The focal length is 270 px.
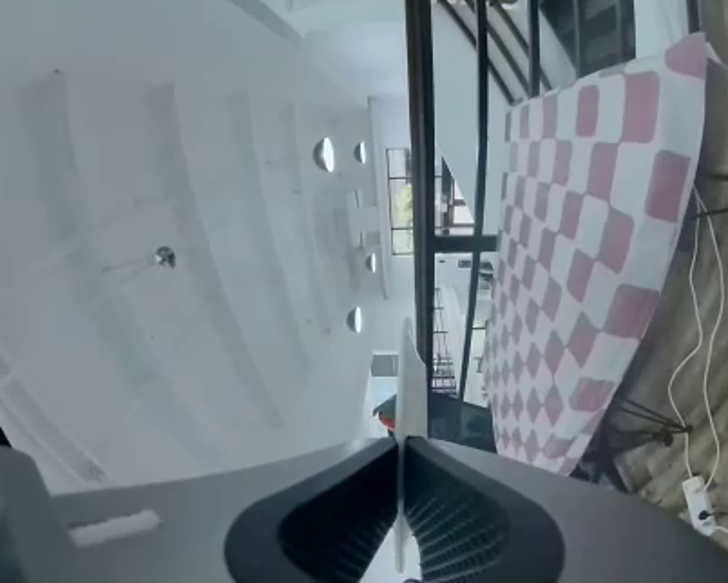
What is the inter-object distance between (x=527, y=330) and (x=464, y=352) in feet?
2.246

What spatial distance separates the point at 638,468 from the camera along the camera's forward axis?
0.757 m

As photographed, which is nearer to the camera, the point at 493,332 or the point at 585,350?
the point at 585,350

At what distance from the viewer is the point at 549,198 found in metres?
0.502

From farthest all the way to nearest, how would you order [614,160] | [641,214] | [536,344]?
[536,344], [614,160], [641,214]

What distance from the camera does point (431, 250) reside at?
104.5 cm

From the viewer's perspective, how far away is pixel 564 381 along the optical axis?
44.6cm

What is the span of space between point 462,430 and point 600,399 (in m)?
0.997

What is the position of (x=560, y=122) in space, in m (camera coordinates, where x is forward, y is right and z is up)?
(0.416, 0.377, 0.349)

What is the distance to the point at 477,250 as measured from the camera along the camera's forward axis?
101.3 centimetres

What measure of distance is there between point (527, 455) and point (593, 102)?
81.9 cm

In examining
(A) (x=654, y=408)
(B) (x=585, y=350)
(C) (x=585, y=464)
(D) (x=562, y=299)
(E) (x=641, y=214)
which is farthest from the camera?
(C) (x=585, y=464)

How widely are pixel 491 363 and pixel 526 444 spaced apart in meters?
0.408

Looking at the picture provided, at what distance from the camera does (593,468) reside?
90.9 cm

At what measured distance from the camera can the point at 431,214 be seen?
0.983 metres

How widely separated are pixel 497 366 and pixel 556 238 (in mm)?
593

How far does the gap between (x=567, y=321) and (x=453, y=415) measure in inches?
37.53

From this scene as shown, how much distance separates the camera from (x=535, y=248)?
0.593 metres

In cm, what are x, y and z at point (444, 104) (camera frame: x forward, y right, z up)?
(193.5, 60.4, 153.6)

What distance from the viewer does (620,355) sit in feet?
1.060

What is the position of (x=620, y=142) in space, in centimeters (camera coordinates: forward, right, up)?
(26.3, 35.2, 22.3)

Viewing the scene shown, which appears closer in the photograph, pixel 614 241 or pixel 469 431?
pixel 614 241

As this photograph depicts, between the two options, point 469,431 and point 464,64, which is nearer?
point 469,431
